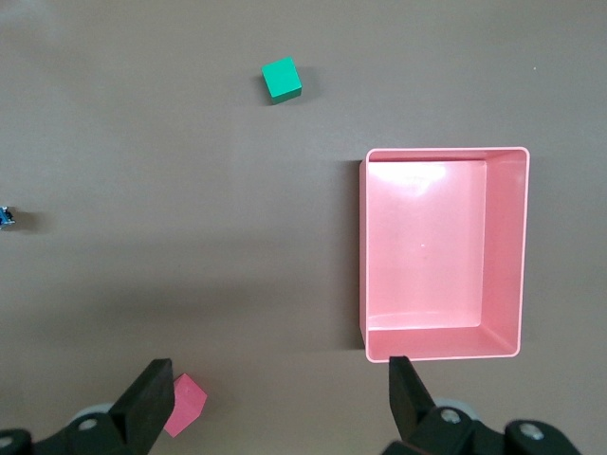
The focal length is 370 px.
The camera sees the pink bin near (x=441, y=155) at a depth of 58 cm.
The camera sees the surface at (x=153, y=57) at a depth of 59 cm.
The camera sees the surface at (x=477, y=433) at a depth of 10 cm.
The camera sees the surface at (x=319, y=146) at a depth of 62 cm.
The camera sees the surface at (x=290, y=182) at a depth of 62 cm.
